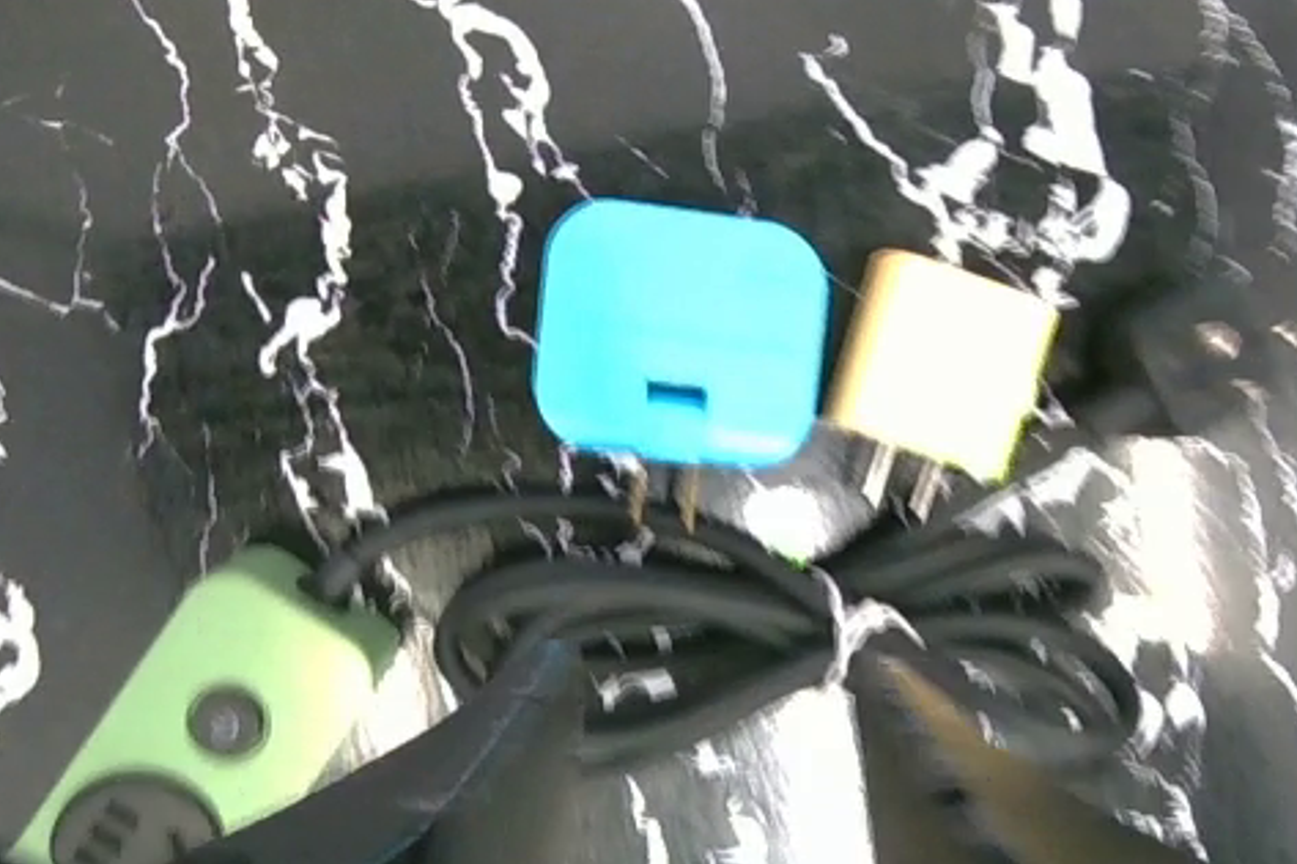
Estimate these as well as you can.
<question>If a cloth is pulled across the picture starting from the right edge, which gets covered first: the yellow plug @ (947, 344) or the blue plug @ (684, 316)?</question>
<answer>The yellow plug.</answer>
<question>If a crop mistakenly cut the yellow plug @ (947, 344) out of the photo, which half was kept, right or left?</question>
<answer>Left.</answer>
